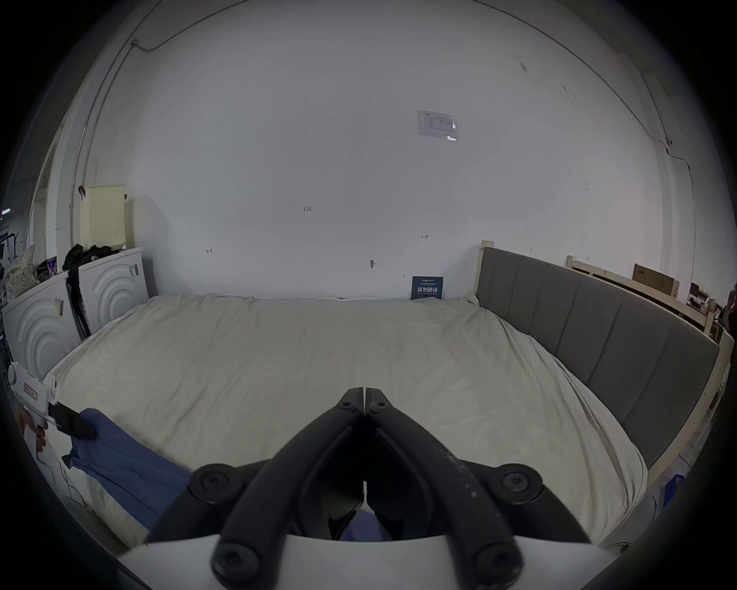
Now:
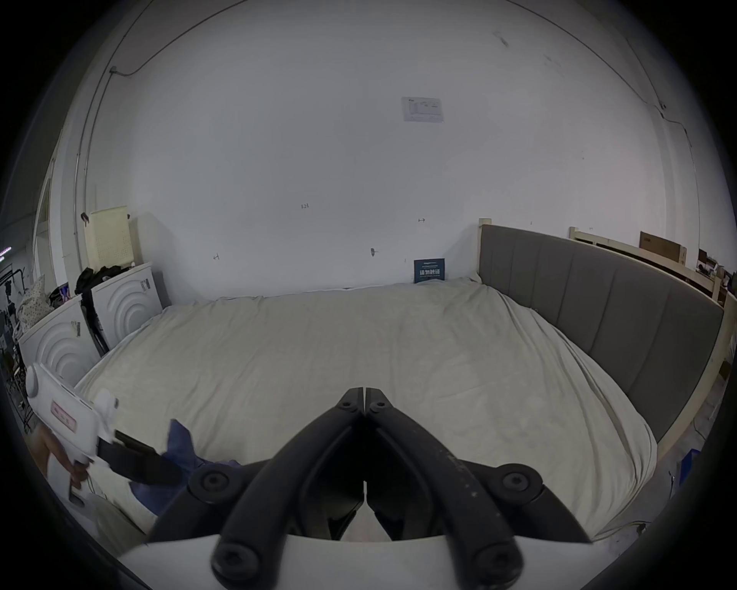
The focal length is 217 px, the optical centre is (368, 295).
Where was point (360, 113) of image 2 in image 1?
[375, 121]
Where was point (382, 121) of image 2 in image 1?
[397, 132]
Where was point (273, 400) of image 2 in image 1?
[262, 415]
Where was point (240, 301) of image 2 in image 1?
[230, 300]
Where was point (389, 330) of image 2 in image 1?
[387, 348]
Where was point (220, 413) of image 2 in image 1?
[203, 424]
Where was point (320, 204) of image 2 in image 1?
[324, 208]
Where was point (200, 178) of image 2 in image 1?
[203, 166]
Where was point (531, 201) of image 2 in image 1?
[533, 227]
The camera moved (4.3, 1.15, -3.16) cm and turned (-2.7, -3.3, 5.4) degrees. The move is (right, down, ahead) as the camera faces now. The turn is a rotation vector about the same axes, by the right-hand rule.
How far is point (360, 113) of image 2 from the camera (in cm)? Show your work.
Match in image 1: (375, 121)
Lens distortion: too large to triangulate
Depth ≈ 88.4 cm
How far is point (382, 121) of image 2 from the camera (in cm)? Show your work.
Match in image 1: (397, 132)
Lens distortion: too large to triangulate
Depth ≈ 90.1 cm
